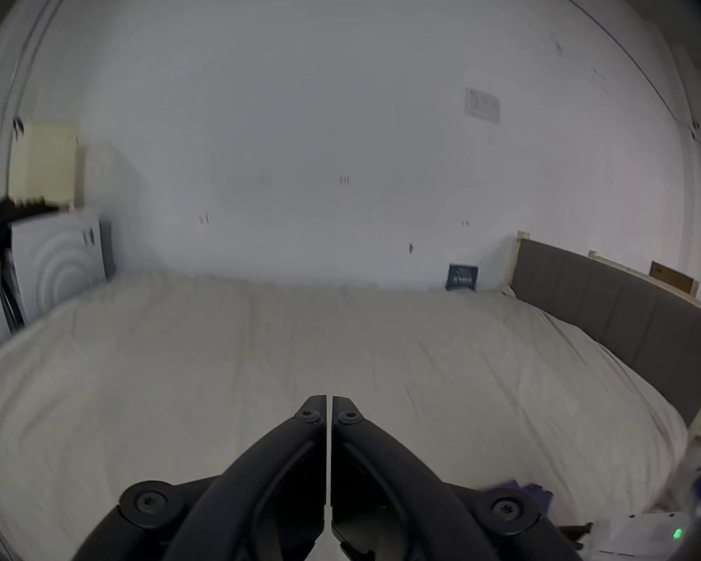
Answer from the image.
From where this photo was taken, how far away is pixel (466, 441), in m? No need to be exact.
0.36
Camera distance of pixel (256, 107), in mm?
924
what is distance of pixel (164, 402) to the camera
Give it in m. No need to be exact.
0.34
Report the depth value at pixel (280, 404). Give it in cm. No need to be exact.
41
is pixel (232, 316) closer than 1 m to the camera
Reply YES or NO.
YES
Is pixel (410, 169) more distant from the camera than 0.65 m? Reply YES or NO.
YES
